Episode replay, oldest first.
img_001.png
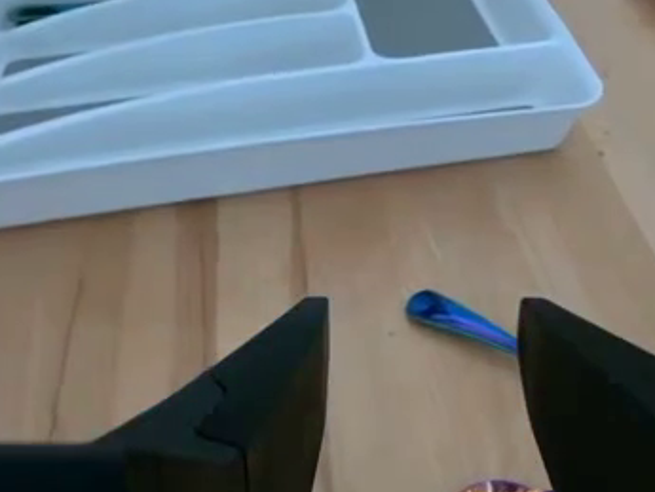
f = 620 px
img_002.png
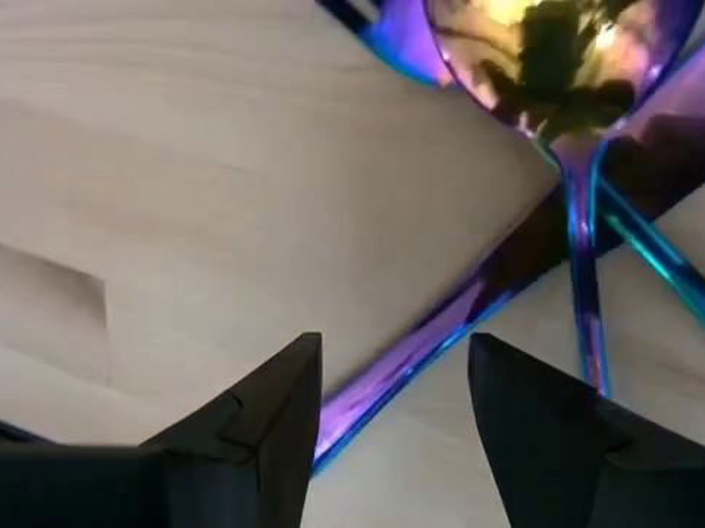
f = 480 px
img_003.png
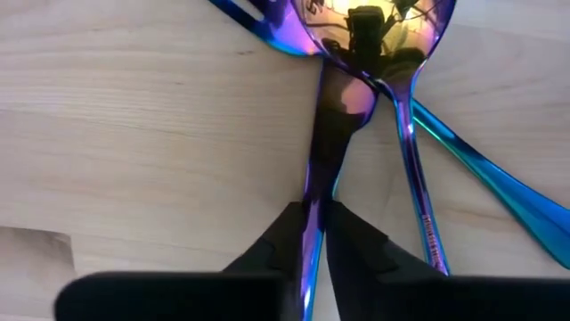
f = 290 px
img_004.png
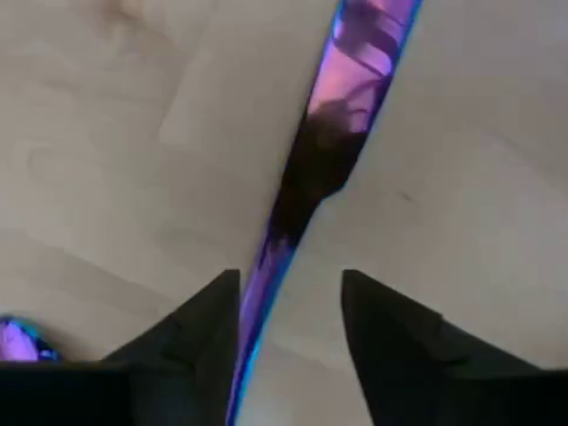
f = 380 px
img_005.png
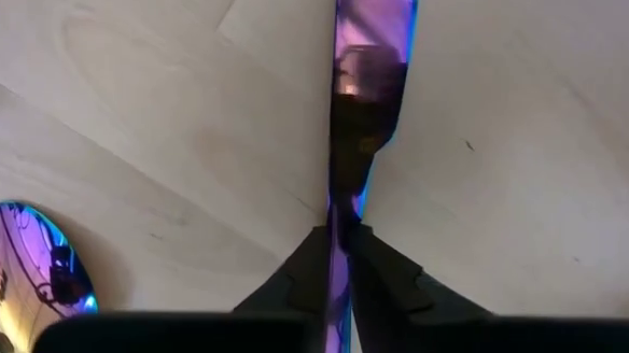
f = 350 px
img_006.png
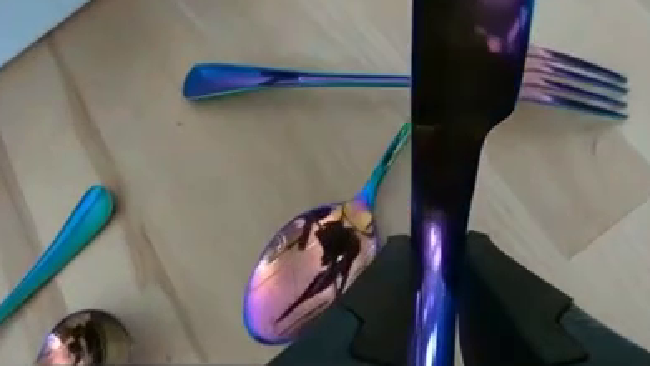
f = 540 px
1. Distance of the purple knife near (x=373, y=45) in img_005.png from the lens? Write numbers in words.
eight centimetres
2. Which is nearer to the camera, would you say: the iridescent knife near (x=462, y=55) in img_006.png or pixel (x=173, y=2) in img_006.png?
the iridescent knife near (x=462, y=55) in img_006.png
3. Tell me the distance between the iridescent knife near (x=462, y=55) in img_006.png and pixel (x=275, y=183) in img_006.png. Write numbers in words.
sixteen centimetres
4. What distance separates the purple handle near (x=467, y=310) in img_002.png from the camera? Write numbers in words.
eleven centimetres
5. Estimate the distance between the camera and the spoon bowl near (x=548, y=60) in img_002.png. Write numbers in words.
eight centimetres
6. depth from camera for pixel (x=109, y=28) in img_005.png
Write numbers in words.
eight centimetres
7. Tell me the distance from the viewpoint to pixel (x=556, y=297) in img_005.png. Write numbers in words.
twelve centimetres
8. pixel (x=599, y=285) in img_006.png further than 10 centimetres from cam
yes
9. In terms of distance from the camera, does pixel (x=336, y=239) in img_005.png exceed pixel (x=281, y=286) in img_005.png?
yes
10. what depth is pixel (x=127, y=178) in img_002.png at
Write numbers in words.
twelve centimetres
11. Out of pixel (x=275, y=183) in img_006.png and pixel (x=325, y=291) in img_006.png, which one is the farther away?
pixel (x=275, y=183) in img_006.png
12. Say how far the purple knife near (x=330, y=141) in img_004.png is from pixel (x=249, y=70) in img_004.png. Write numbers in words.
three centimetres
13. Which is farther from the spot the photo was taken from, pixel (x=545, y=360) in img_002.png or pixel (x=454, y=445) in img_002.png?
pixel (x=454, y=445) in img_002.png
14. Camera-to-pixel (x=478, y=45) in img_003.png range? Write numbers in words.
nine centimetres
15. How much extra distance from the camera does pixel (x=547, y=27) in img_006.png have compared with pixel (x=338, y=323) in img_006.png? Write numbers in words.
fifteen centimetres
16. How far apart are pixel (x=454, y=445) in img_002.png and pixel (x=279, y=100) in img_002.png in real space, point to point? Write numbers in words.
ten centimetres
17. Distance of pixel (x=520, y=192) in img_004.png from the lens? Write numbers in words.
twelve centimetres
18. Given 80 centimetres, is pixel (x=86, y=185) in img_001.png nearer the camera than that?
yes
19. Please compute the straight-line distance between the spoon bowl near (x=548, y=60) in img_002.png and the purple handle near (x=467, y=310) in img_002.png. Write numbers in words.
six centimetres
